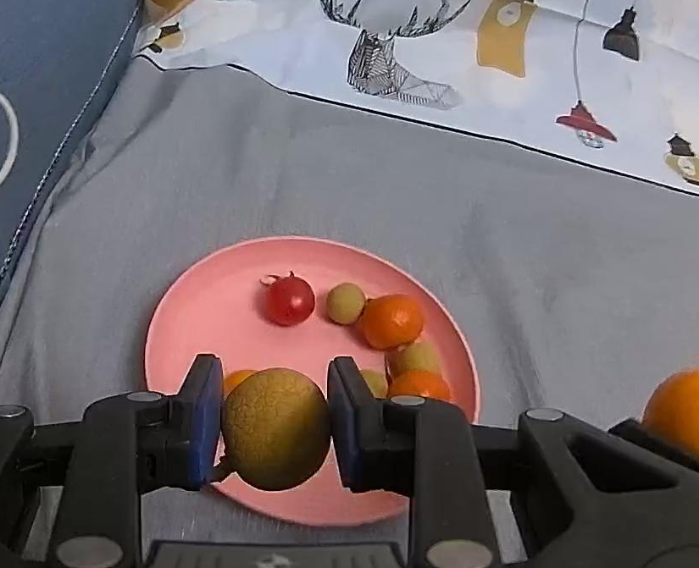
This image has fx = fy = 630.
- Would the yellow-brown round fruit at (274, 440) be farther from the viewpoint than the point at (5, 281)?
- No.
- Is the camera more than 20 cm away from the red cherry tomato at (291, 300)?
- Yes.
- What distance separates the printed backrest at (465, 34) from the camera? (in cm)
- 66.5 cm.
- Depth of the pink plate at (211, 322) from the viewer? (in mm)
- 375 mm.
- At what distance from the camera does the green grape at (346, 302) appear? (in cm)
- 39.6 cm.
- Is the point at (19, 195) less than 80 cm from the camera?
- Yes.
